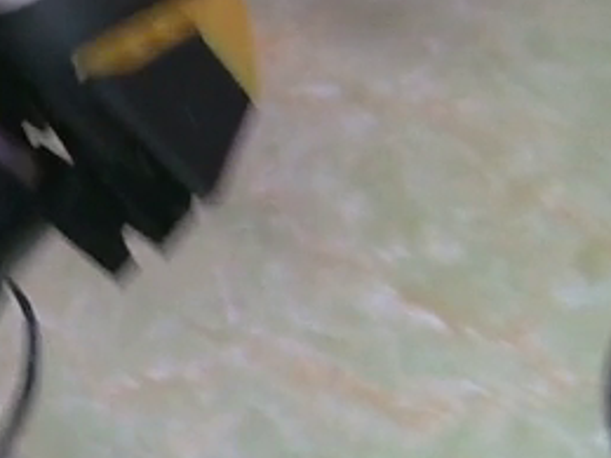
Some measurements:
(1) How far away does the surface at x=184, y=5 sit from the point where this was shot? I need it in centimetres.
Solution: 27.9 centimetres.
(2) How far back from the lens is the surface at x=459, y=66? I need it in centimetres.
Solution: 42.3 centimetres.
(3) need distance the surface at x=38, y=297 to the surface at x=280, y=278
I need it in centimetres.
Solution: 17.3 centimetres.
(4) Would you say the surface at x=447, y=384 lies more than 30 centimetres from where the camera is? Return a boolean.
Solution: True
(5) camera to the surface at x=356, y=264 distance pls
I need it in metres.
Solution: 0.440 metres.
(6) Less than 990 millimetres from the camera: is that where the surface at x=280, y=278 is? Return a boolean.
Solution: True
